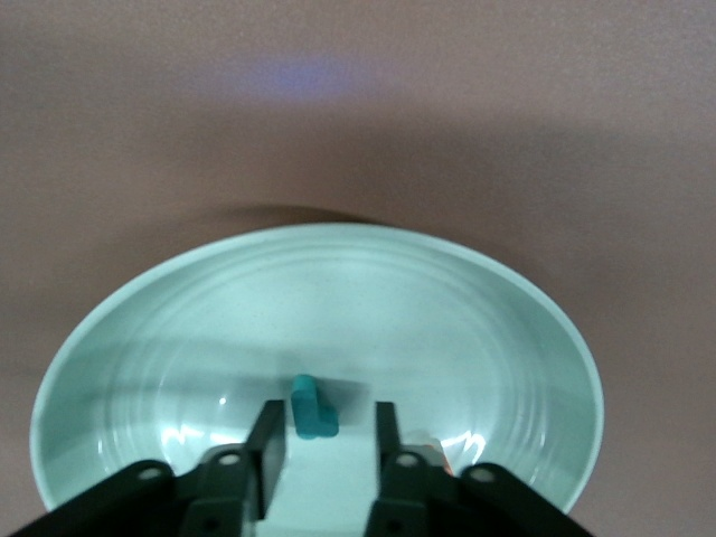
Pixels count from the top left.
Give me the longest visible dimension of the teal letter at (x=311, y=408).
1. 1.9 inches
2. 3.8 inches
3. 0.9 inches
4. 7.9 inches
3. 0.9 inches
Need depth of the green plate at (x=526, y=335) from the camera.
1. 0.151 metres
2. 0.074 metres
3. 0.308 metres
1. 0.151 metres
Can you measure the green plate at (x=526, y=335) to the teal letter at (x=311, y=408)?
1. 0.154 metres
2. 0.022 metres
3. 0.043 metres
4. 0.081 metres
4. 0.081 metres
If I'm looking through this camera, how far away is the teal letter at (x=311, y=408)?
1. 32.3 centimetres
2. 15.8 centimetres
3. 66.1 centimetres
2. 15.8 centimetres
